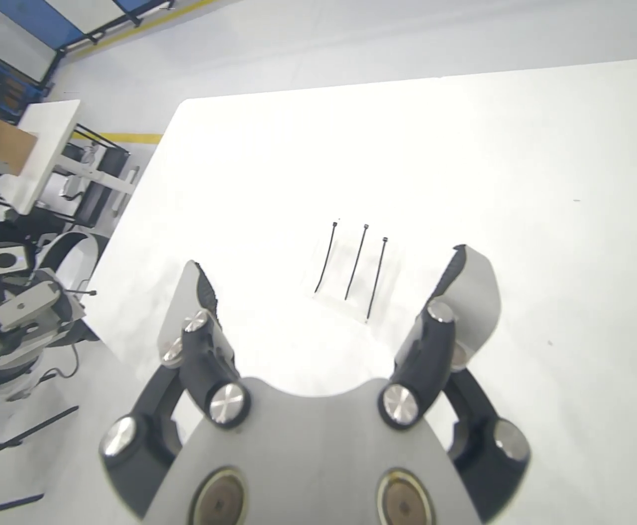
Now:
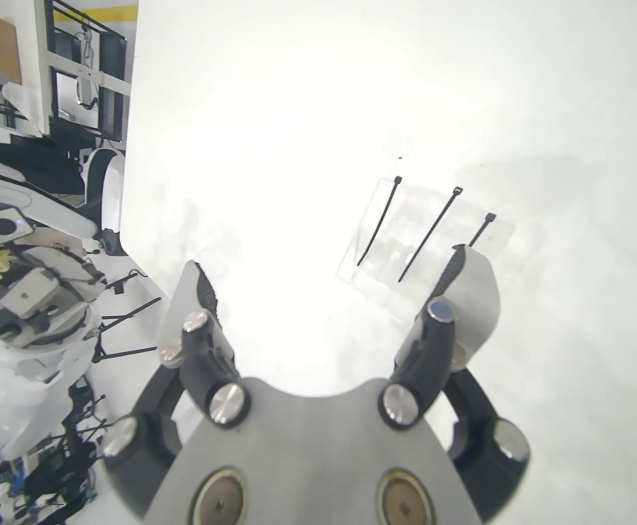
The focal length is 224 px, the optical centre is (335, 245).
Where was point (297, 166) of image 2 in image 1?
[271, 226]
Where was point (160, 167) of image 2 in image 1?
[151, 234]
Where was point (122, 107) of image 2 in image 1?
[107, 200]
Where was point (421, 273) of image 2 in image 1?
[358, 290]
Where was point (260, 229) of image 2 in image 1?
[235, 276]
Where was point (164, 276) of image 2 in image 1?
[123, 336]
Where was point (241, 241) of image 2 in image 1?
[216, 288]
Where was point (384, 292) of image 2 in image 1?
[334, 310]
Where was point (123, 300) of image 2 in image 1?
[22, 415]
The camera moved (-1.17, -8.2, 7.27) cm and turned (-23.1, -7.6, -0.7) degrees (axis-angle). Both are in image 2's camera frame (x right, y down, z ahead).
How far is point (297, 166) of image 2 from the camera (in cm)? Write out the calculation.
Same point in image 1: (271, 226)
Lens distortion: small
With the camera's turn undone = (271, 226) rotated by (23.1, 7.6, 0.7) degrees = (297, 128)
Disparity in y = 128 - 166 = -38 px
Pixels from centre = 128 - 245 = -117 px
Depth = (focal length · move down - pixels from centre · move ahead) / disparity = (224 · (-8.2) - (-117) · 7.27) / (-38) = (-1836.8 - (-850.59)) / (-38) = -986.21 / (-38) = 26.0 cm
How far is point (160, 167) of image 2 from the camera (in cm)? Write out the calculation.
Same point in image 1: (151, 234)
Lens distortion: small
With the camera's turn undone = (151, 234) rotated by (23.1, 7.6, 0.7) degrees = (181, 140)
Disparity in y = 140 - 167 = -27 px
Pixels from centre = 140 - 245 = -105 px
Depth = (focal length · move down - pixels from centre · move ahead) / disparity = (224 · (-8.2) - (-105) · 7.27) / (-27) = (-1836.8 - (-763.35)) / (-27) = -1073.45 / (-27) = 39.8 cm
